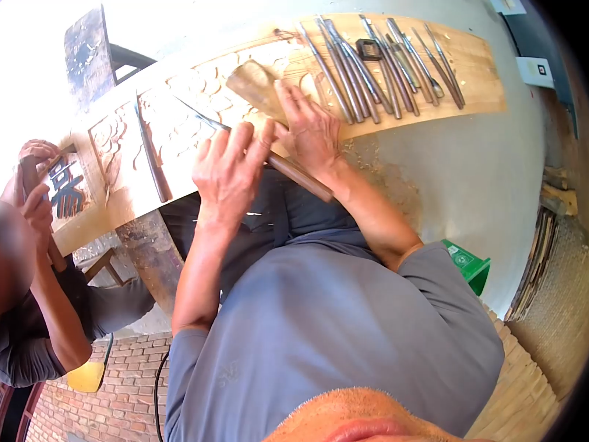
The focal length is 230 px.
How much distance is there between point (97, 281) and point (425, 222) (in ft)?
7.437

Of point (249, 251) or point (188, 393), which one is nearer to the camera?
point (188, 393)

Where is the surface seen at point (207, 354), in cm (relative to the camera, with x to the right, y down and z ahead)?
(-11.6, 18.7, 25.7)

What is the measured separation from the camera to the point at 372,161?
1.123 metres

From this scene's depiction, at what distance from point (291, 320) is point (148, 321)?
151.3cm

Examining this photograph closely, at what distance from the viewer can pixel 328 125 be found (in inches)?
13.15

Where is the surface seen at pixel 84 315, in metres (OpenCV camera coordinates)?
(-0.791, 0.362, 0.520)

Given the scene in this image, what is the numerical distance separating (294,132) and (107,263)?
45.97 inches

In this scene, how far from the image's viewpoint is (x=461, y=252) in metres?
1.335

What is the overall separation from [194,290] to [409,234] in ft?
1.256

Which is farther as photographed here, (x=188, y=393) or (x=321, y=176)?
(x=321, y=176)

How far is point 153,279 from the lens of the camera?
1.660 ft

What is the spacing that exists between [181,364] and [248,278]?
18.8 centimetres

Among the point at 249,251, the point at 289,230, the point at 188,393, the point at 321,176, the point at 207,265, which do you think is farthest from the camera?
the point at 249,251

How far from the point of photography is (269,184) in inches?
17.94

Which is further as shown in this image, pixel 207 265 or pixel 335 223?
pixel 335 223

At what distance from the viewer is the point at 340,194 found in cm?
36.6

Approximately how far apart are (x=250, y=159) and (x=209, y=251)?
15.3cm

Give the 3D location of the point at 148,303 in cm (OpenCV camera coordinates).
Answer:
(-50.5, 29.0, 63.1)

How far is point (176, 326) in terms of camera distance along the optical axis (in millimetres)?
335

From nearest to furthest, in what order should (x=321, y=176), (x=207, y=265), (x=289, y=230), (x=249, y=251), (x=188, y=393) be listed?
(x=188, y=393) < (x=207, y=265) < (x=321, y=176) < (x=289, y=230) < (x=249, y=251)

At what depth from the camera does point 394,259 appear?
394 millimetres

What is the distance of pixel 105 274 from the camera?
105.1cm
